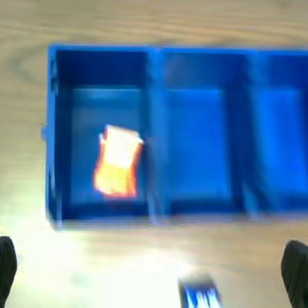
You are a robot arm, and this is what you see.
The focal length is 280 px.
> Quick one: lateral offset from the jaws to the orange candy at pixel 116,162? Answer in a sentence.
The left-right offset of the orange candy at pixel 116,162 with respect to the end effector is 3.9 cm left.
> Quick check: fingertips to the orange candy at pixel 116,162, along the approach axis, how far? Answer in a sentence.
Measured along the approach axis, the fingertips are short of the orange candy at pixel 116,162 by 18.0 cm.
